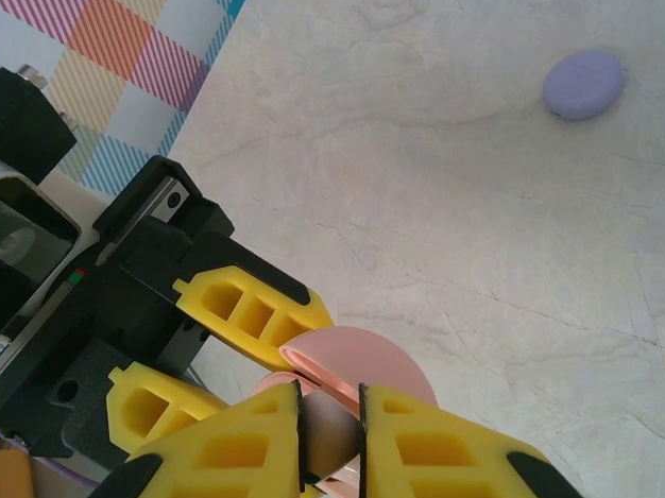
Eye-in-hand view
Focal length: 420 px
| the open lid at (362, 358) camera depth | 4.1 in |
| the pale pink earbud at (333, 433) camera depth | 3.5 in |
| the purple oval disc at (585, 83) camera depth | 11.7 in |
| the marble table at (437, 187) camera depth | 14.3 in |
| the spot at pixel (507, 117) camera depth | 13.5 in |
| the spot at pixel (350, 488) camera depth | 4.1 in |
